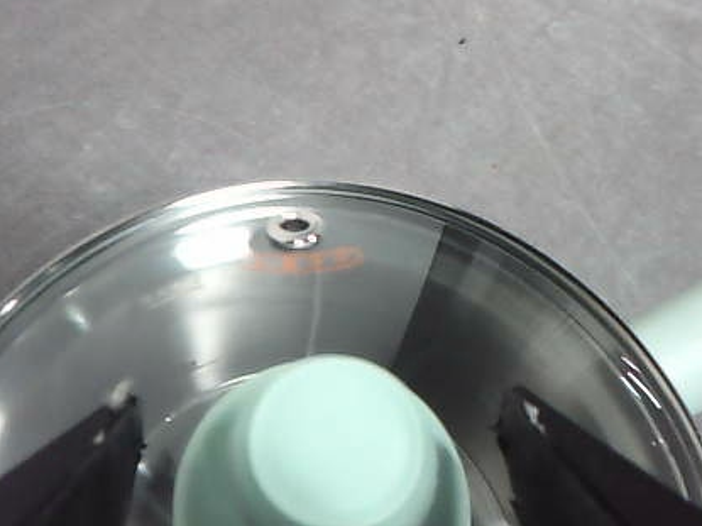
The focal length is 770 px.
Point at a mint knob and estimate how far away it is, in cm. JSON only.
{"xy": [323, 487], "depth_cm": 10.8}
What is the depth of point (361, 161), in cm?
38.2
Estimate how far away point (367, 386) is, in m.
0.116
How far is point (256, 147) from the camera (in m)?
0.382
